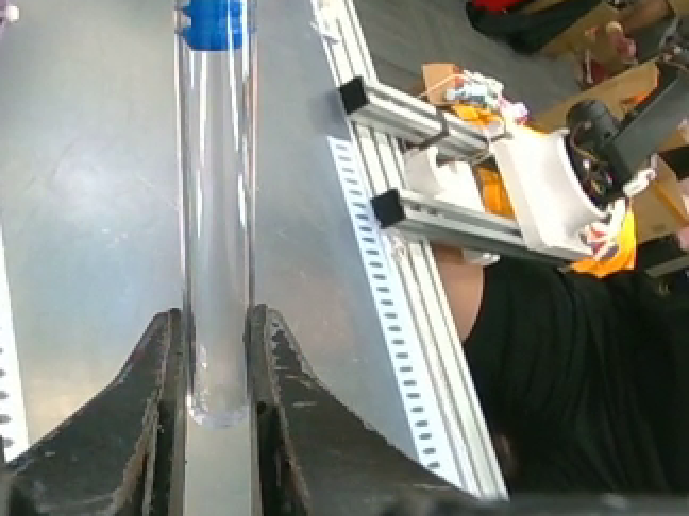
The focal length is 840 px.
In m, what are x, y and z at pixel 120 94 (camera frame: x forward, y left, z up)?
(0.516, 0.143, 0.105)

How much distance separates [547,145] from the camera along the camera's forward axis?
95.8 centimetres

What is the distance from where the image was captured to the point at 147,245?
19.12 inches

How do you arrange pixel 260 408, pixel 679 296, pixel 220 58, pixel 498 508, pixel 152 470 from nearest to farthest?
pixel 498 508 → pixel 152 470 → pixel 260 408 → pixel 220 58 → pixel 679 296

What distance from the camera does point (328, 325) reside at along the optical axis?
609mm

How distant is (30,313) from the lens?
401mm

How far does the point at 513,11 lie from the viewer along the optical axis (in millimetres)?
4307

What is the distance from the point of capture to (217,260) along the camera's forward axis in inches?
5.24

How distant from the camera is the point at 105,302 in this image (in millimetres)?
444

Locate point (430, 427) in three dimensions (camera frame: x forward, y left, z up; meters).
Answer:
(0.673, -0.065, -0.132)

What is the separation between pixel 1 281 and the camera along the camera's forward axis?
0.392m

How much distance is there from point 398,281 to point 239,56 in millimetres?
601

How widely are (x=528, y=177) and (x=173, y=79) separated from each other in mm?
484

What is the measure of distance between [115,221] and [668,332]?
0.806 m

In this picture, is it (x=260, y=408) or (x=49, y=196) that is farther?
(x=49, y=196)

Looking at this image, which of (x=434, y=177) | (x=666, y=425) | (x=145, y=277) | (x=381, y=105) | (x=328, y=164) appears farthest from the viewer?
(x=666, y=425)

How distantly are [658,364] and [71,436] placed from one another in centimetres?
107.5

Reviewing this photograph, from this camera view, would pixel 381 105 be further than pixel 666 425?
No

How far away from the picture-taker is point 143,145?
0.515 metres

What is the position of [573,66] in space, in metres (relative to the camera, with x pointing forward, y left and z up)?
(5.054, -1.323, 1.128)

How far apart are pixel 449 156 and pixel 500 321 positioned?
20.1 centimetres

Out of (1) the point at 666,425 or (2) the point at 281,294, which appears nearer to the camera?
(2) the point at 281,294

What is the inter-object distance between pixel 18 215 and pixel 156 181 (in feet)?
0.371
